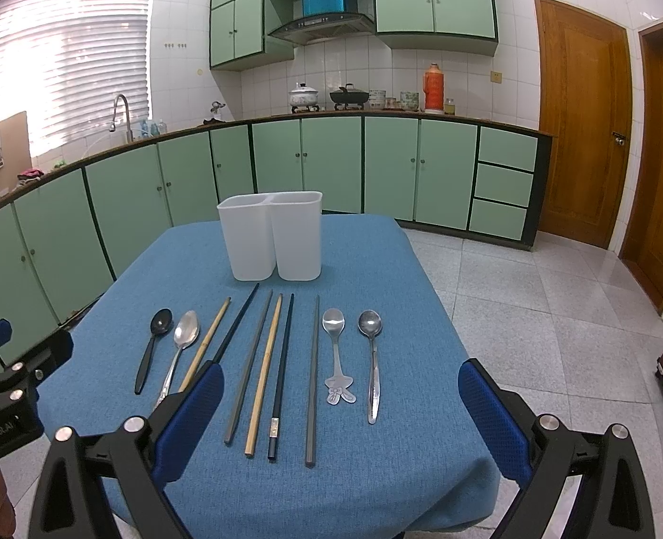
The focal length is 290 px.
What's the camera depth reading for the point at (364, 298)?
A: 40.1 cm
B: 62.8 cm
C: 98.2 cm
A
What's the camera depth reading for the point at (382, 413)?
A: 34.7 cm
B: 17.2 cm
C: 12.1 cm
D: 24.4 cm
D
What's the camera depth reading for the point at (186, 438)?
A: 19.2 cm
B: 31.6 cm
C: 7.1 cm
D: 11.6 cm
C
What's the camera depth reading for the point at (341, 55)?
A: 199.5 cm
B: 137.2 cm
A
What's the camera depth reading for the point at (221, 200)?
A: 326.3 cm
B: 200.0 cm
B
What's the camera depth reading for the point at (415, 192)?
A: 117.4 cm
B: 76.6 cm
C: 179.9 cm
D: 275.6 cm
C
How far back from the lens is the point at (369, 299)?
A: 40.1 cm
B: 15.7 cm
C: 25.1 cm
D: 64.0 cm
A
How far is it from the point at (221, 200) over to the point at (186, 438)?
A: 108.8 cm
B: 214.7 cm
B
